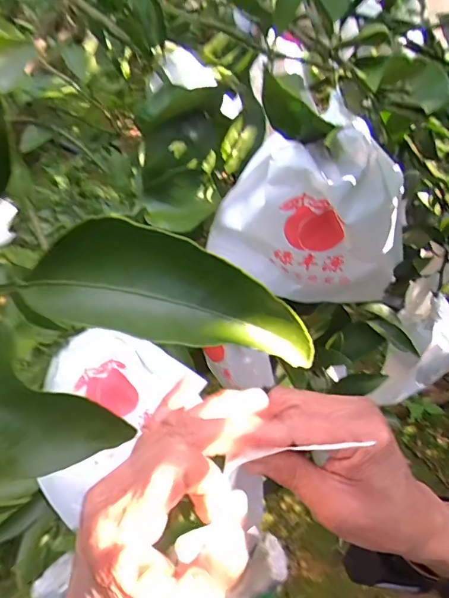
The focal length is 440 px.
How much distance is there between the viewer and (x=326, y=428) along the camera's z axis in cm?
23.4

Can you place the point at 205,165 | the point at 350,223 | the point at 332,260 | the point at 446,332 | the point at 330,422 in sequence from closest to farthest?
the point at 330,422 → the point at 350,223 → the point at 332,260 → the point at 205,165 → the point at 446,332

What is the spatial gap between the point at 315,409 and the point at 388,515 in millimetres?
65

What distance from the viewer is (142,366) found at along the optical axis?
1.244 feet

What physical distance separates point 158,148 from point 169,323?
0.184 m

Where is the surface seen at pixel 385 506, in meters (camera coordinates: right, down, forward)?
(0.084, 0.109, 0.230)

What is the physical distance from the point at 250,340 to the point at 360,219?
0.170 metres

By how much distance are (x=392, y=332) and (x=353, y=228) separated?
0.426 ft

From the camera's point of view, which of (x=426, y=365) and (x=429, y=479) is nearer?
(x=426, y=365)

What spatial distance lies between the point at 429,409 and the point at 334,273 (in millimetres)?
1216

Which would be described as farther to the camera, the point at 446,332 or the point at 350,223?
the point at 446,332

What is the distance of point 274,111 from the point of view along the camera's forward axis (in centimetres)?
25.2

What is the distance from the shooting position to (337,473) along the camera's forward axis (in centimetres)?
23.6

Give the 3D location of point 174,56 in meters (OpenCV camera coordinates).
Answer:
(-0.061, -0.301, 0.540)

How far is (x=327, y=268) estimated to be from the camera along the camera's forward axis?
0.334m

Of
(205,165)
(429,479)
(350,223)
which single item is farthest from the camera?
(429,479)

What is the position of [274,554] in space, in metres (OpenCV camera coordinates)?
(0.049, 0.253, 0.431)

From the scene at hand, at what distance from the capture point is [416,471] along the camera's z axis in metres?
1.306

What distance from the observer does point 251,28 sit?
13.27 inches

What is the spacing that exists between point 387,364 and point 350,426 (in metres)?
0.256

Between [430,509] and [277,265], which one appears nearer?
[430,509]

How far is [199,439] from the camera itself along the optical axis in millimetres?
198

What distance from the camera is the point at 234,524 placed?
0.645 ft
